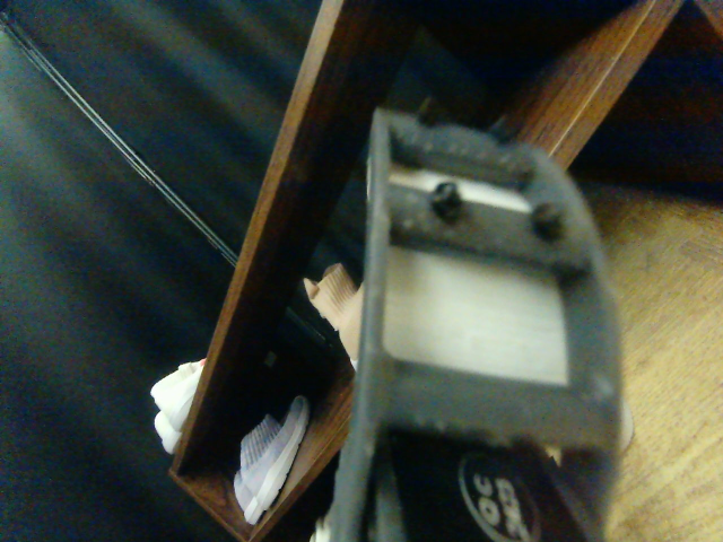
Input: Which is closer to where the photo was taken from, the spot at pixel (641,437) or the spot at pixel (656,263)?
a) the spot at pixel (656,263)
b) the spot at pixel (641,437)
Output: b) the spot at pixel (641,437)
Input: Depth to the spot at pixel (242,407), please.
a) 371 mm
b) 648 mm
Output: a) 371 mm
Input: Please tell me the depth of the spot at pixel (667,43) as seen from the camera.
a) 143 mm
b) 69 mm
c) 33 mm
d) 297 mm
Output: a) 143 mm
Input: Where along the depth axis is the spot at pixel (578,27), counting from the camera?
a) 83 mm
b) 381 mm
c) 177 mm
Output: c) 177 mm
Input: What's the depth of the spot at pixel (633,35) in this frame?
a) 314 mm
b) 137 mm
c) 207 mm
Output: b) 137 mm
